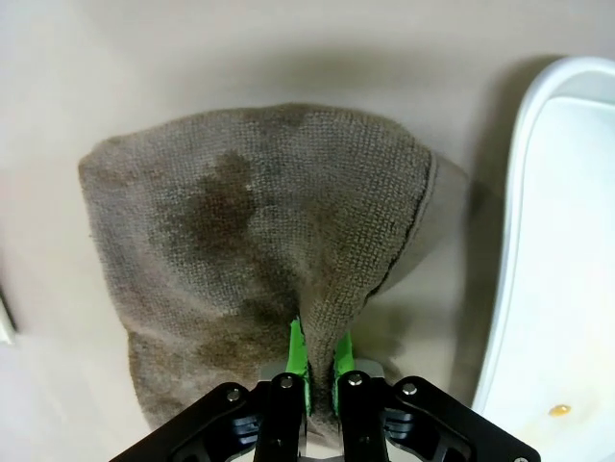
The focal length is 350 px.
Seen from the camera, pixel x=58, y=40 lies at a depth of 120 mm.
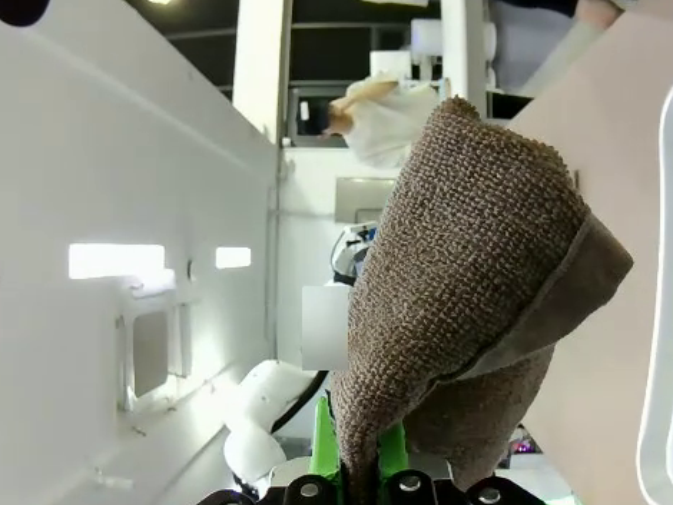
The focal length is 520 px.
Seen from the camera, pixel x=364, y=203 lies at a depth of 5630 mm.
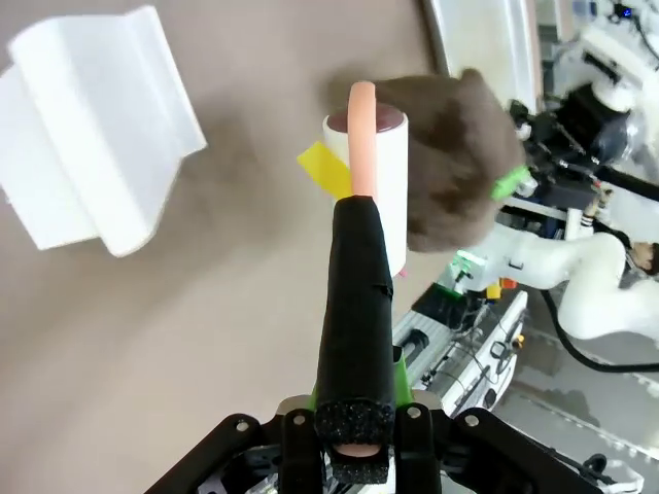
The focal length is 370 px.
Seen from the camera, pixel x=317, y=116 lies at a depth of 312 mm.
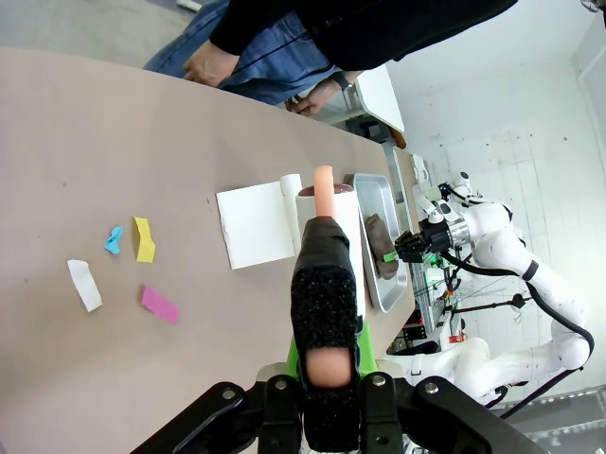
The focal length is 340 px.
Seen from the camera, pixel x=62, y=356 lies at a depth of 234 mm.
